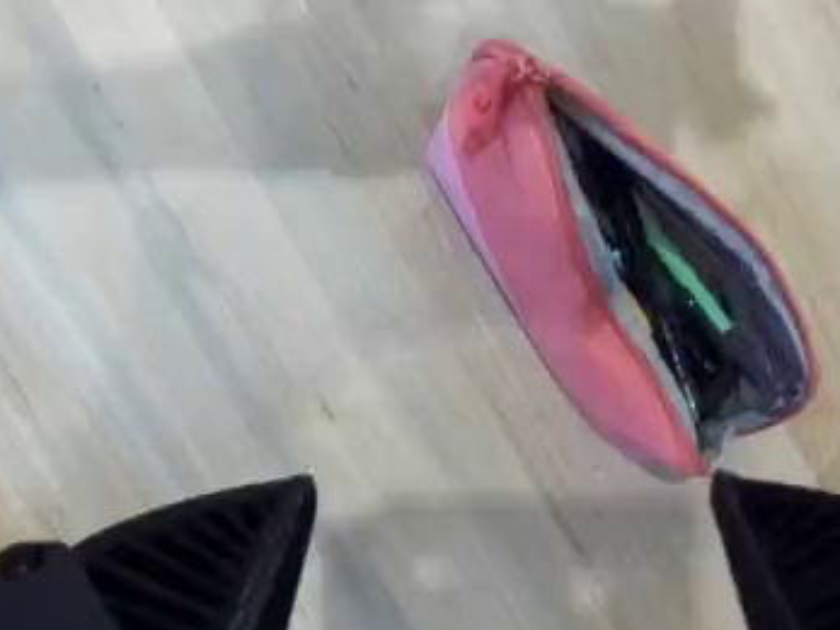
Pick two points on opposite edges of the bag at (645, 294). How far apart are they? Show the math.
Physical size ≈ 22.5 cm
Opposite edges: (473, 56), (746, 433)
Apparent size = √((746 − 473)² + (433 − 56)²) = 465 px
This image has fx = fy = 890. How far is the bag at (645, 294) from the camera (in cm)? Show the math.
Depth = focal length × physical size / apparent size = 890 × 22.5 / 465 = 43.1 cm
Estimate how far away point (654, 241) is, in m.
0.451
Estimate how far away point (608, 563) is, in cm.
47.7
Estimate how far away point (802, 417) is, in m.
0.487
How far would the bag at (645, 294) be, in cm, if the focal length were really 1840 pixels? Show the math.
Depth = focal length × physical size / apparent size = 1840 × 22.5 / 465 = 89.0 cm
